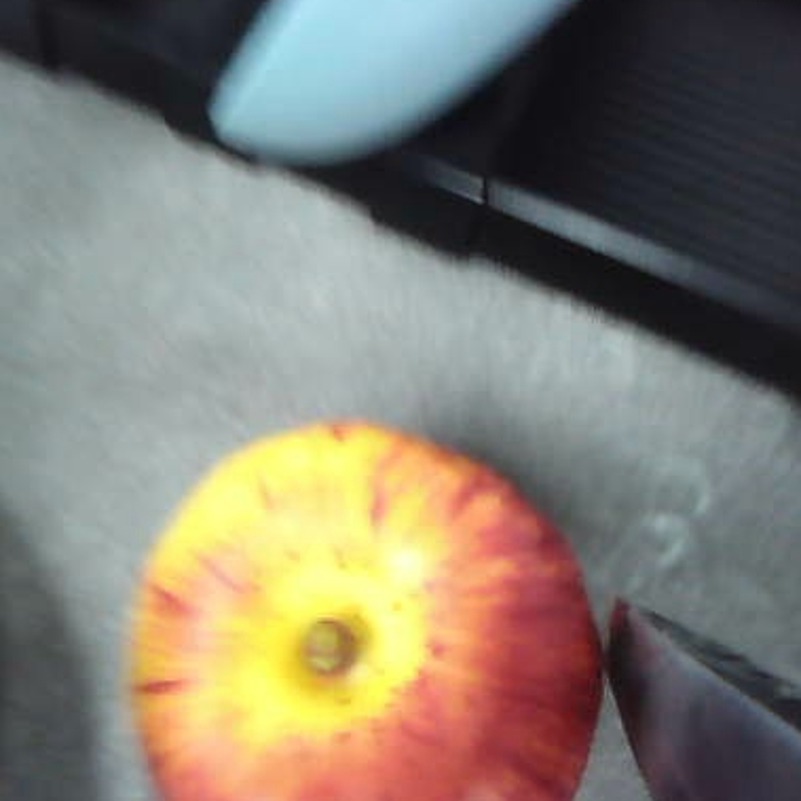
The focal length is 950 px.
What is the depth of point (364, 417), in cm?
20.2
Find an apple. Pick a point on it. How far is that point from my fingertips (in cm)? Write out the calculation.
Where the fingertips would meet: at (282, 622), depth ≈ 13.4 cm
Apple: at (373, 656), depth ≈ 12.3 cm
Ahead = object depth - fingertip depth = 12.3 - 13.4 = -1.1 cm
Right of the fingertips ≈ 1.2 cm
Down from the fingertips ≈ 0.2 cm
Straight-line distance = √(ahead² + right² + down²) = √((-1.1)² + 1.2² + 0.2²) = 1.6 cm
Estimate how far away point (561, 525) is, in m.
0.191
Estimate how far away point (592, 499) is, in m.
0.192
